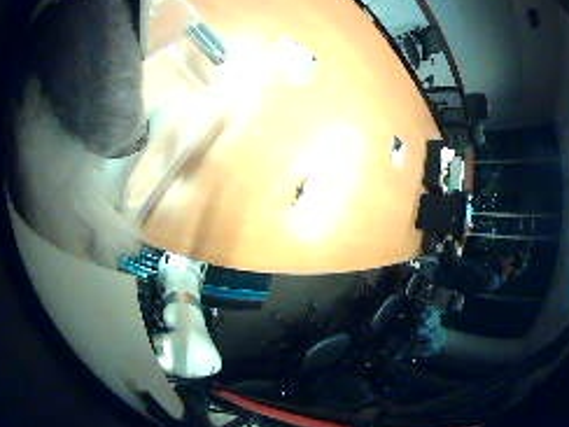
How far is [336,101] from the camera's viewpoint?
56.4cm

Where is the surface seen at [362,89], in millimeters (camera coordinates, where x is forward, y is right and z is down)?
(608, 356, -559)

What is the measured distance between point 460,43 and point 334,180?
3220 millimetres

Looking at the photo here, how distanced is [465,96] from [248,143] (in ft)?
5.952

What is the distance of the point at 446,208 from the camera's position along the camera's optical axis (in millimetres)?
940

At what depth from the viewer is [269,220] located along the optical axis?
0.571 meters

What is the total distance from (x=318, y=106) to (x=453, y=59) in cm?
310.1

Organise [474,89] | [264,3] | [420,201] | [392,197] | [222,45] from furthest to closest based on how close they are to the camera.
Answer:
[474,89]
[420,201]
[392,197]
[264,3]
[222,45]

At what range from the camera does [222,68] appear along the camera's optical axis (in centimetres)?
36.9

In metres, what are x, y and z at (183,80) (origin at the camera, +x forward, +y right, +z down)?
(0.342, -0.293, -0.314)

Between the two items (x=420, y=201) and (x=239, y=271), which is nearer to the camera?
(x=239, y=271)

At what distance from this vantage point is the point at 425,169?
1.072m

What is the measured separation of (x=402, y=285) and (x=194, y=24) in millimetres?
3311

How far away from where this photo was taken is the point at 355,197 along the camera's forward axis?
0.731 meters

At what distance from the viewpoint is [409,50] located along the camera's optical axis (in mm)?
1160

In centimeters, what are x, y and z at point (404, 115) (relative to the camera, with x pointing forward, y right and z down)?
(82.0, 77.6, -58.9)

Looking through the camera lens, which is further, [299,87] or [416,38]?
[416,38]

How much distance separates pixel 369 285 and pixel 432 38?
3754mm

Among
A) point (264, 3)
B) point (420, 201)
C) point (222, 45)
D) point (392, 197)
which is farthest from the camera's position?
point (420, 201)

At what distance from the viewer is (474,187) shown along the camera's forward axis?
2489 millimetres

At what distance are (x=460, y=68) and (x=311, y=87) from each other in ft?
11.121

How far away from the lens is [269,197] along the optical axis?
54.9 centimetres

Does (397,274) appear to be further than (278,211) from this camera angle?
Yes
